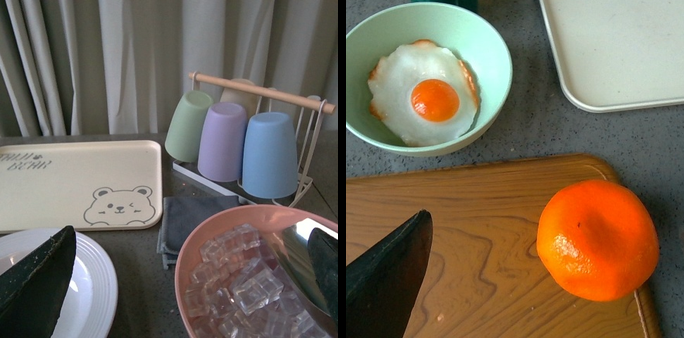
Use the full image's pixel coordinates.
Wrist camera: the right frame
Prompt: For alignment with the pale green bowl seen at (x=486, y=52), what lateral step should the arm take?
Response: From here, 4.0 centimeters to the left.

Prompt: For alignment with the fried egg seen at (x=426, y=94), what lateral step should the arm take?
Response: From here, 8.6 centimeters to the left.

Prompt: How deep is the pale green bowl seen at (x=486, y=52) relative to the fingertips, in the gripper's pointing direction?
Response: That'd be 18.7 centimeters.

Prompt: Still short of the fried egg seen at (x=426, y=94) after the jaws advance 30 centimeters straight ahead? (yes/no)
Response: No.

